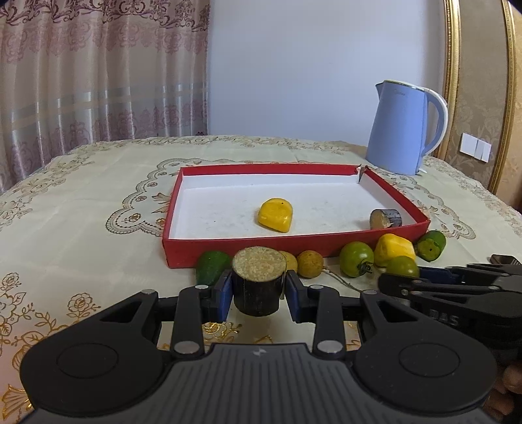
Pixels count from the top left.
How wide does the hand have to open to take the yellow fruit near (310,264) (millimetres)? ~23mm
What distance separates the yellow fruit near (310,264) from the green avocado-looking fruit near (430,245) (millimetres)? ~158mm
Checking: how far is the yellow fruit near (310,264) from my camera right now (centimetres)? ~21.0cm
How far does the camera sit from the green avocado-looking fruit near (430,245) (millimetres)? ~234mm
